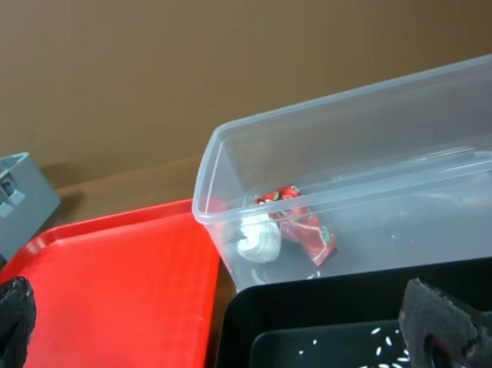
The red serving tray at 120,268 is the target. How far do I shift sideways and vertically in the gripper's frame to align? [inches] left: 4.4 in and down: 8.8 in
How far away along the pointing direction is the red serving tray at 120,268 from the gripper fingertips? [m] 0.266 m
